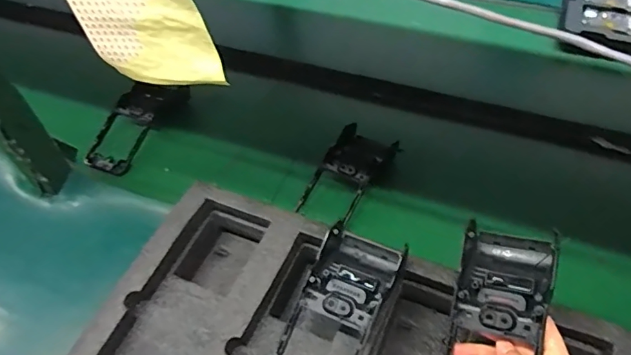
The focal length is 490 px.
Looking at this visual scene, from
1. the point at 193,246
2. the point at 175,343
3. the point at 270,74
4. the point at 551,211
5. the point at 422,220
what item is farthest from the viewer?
the point at 270,74

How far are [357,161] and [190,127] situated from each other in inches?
11.32

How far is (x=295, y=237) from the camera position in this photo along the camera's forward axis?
0.515 metres

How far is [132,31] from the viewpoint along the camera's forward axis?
432 mm

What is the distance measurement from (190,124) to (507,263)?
0.542 meters

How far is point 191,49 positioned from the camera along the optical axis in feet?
1.398

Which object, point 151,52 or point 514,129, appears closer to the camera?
point 151,52

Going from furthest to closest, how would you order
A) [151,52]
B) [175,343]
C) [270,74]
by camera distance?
[270,74] → [175,343] → [151,52]

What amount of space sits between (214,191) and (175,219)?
0.052 metres

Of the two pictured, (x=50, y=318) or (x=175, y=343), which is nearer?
(x=175, y=343)

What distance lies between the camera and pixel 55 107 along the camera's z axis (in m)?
0.821

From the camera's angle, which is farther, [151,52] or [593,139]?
[593,139]

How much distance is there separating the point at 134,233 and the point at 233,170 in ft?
0.505

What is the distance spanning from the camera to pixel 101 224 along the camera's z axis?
0.666m

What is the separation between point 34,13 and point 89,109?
0.405 metres

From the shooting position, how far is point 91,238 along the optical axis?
0.659 metres

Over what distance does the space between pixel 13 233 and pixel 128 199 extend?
144mm

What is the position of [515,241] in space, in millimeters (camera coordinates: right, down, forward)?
(181, 58, 431)

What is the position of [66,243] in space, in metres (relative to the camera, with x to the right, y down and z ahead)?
(-0.322, 0.085, 0.657)

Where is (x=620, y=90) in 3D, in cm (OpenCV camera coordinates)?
(54.9, -15.7, 84.0)

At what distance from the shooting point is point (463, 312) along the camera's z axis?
395 mm

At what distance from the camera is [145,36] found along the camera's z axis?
16.98 inches

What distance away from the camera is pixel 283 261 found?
1.642 ft
